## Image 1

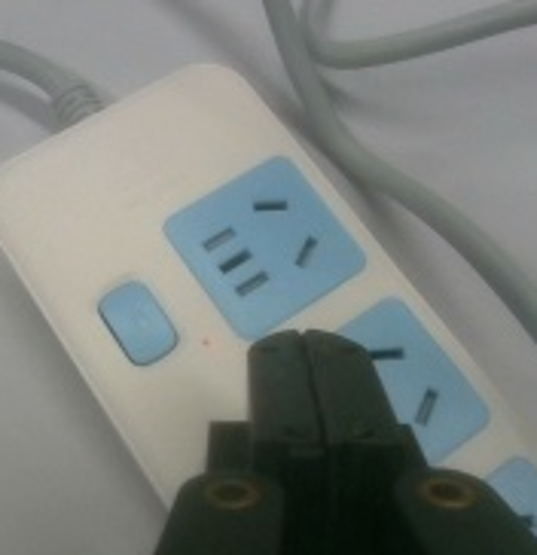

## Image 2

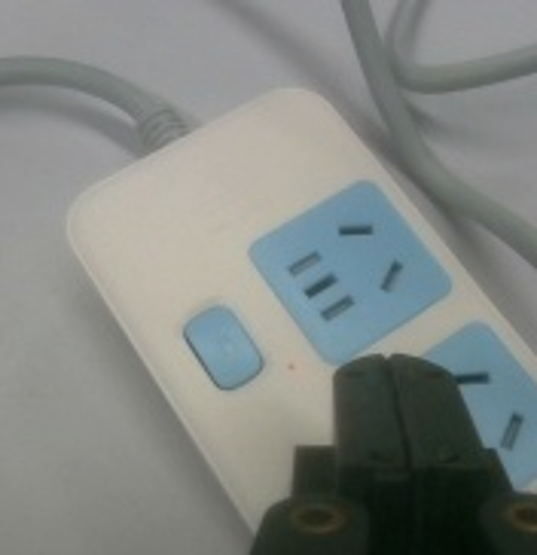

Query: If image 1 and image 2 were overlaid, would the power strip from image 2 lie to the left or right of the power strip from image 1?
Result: Right.
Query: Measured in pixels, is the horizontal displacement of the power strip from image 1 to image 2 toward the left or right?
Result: Right.
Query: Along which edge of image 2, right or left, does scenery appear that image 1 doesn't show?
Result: Left.
